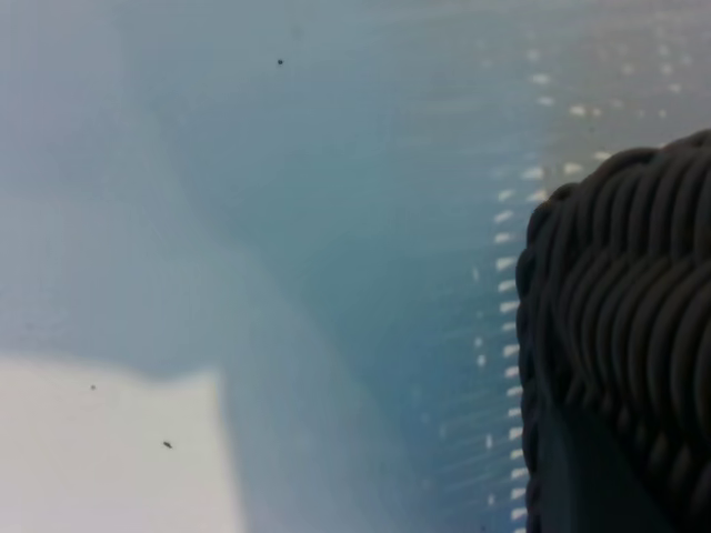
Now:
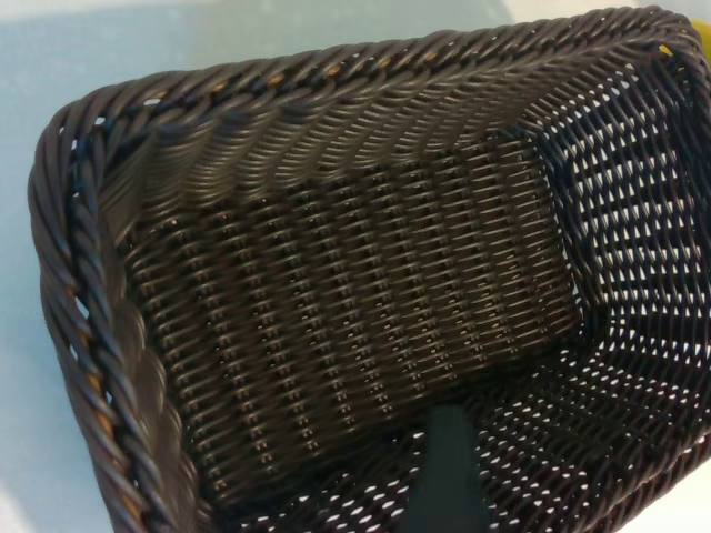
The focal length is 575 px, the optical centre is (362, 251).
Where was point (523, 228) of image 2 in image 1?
out of view
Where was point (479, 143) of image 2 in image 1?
out of view
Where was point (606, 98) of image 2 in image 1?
out of view
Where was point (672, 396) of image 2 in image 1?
out of view
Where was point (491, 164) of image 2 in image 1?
out of view
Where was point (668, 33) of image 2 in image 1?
out of view
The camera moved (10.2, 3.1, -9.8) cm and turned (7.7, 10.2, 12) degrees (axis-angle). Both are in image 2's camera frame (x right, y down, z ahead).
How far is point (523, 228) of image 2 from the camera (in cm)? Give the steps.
Match in image 1: out of view, so can't triangulate
Estimated depth ≈ 35.2 cm
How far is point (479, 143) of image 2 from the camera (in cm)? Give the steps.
Match in image 1: out of view, so can't triangulate
Estimated depth ≈ 33.1 cm
